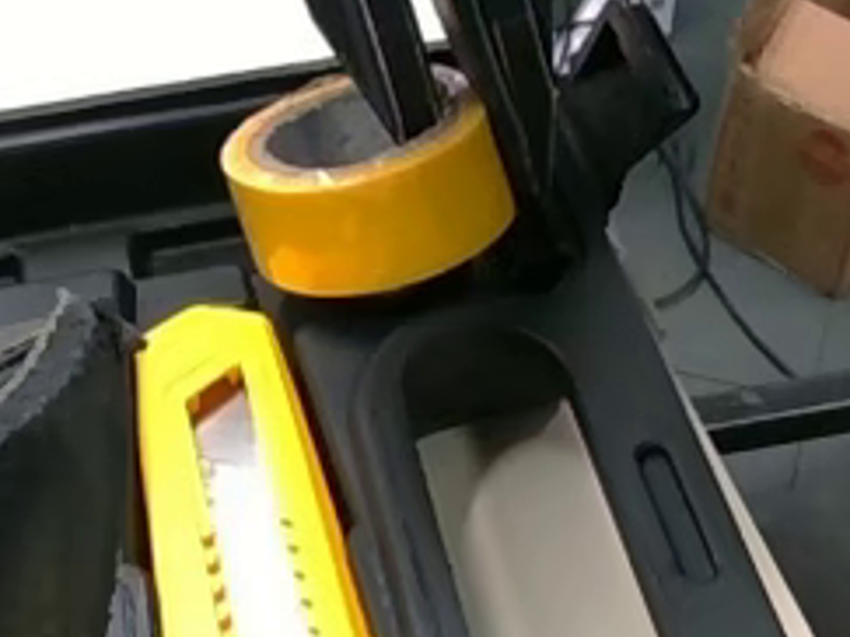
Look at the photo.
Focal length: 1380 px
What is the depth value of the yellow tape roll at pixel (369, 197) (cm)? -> It's 21 centimetres away.
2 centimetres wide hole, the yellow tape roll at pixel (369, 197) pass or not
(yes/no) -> no
